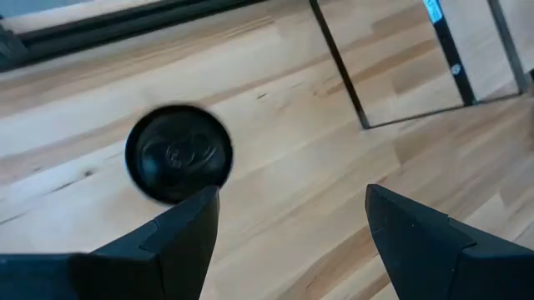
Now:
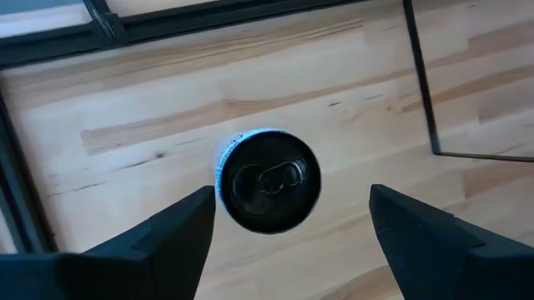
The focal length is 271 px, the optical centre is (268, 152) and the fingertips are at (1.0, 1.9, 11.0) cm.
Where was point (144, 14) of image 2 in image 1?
[45, 29]
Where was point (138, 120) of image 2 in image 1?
[58, 139]
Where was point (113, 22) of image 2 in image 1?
[8, 41]
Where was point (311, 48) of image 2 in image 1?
[230, 47]
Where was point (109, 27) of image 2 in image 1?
[4, 45]
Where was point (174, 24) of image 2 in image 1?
[81, 36]
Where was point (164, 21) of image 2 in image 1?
[70, 34]
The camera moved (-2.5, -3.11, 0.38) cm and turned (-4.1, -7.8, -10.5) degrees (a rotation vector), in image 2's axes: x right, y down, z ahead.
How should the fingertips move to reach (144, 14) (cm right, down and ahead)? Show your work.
Same point in image 1: (45, 29)
Lens distortion: small
Without the rotation = (45, 29) rotated by (4.1, 7.8, 10.5) degrees = (119, -17)
Parallax in y = -17 − 14 = -31 px
Pixels from centre = -17 − 152 = -169 px
Depth = (focal length × move down − pixels from centre × move ahead) / parallax = (271 × (-3.11) − (-169) × 0.38) / (-31) = (-842.81 − (-64.22)) / (-31) = -778.59 / (-31) = 25.1 cm
Right of the camera ≈ -11.6 cm
Down from the camera ≈ -13.0 cm
From the fingertips = (right, down, depth) − fingertips = (-11.6, -13.0, 25.1) − (1.0, 1.9, 11.0) = (-12.6, -14.9, 14.1) cm
Between the fingers? no
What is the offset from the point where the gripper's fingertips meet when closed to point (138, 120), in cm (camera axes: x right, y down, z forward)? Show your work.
Same point in image 1: (58, 139)
Lens distortion: small
Without the rotation = (58, 139) rotated by (4.1, 7.8, 10.5) degrees = (117, 89)
Parallax in y = 89 − 120 = -31 px
Pixels from centre = 89 − 152 = -63 px
Depth = (focal length × move down − pixels from centre × move ahead) / parallax = (271 × (-3.11) − (-63) × 0.38) / (-31) = (-842.81 − (-23.94)) / (-31) = -818.87 / (-31) = 26.4 cm
Right of the camera ≈ -12.8 cm
Down from the camera ≈ -3.2 cm
From the fingertips = (right, down, depth) − fingertips = (-12.8, -3.2, 26.4) − (1.0, 1.9, 11.0) = (-13.8, -5.1, 15.4) cm
Between the fingers? no
